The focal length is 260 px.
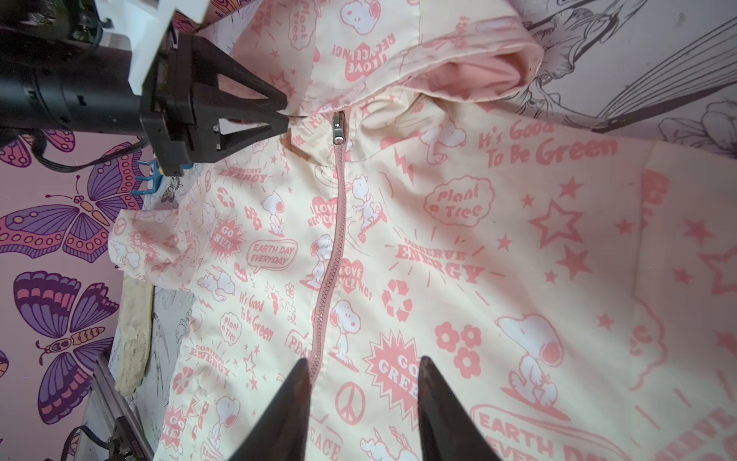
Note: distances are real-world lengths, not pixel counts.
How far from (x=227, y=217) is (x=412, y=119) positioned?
0.288 metres

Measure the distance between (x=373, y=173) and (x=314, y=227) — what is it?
0.341 ft

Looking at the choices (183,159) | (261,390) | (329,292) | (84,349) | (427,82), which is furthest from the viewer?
(84,349)

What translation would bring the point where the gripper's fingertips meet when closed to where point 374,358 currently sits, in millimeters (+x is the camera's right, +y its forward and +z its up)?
(9, 122, -52)

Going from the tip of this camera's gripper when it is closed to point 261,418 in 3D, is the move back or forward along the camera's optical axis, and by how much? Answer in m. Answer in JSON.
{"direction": "back", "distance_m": 0.027}

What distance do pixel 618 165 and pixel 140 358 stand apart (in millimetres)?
681

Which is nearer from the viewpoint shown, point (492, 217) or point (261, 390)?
point (492, 217)

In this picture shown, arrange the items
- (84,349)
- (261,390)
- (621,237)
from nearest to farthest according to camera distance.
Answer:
1. (621,237)
2. (261,390)
3. (84,349)

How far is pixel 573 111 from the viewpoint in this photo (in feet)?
0.555

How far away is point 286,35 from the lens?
0.250 meters

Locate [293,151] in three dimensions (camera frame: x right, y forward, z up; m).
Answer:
(-0.076, 0.286, 0.077)

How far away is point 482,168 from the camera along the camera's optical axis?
176 mm

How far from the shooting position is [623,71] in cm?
15.8

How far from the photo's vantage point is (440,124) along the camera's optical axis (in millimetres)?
191

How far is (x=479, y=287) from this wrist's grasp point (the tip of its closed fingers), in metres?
0.096

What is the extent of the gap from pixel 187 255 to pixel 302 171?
26.3 cm

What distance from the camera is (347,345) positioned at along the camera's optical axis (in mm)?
233

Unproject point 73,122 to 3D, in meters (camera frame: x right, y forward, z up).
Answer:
(-0.206, 0.184, 0.069)

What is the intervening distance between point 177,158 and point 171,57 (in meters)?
0.068

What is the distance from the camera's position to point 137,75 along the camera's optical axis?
0.568ft

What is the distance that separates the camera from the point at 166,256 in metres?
0.431

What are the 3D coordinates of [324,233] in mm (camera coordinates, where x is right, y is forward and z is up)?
(-40, 269, -6)

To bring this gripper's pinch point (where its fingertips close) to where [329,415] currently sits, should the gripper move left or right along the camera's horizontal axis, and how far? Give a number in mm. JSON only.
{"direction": "left", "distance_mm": 30}

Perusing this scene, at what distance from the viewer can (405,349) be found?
0.199 metres

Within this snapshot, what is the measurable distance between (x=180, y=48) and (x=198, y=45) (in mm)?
14

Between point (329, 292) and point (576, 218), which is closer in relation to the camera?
point (576, 218)

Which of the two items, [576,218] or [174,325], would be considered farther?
[174,325]
